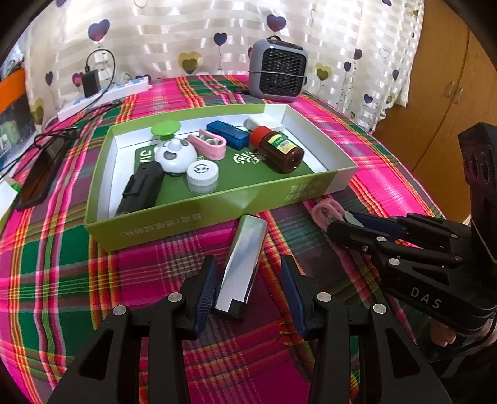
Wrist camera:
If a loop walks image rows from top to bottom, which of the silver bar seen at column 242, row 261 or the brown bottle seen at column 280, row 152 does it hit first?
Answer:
the brown bottle
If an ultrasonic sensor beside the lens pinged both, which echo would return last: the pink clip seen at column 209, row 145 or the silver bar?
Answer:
the pink clip
